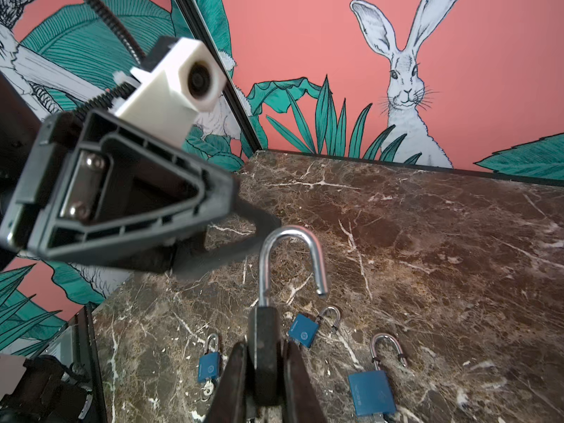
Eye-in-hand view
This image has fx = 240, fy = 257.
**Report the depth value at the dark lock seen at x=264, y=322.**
0.082 m

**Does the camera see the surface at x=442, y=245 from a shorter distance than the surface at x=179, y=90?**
nope

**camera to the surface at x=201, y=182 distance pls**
0.092 m

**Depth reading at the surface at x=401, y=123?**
0.517 m

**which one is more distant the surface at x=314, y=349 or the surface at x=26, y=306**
the surface at x=26, y=306

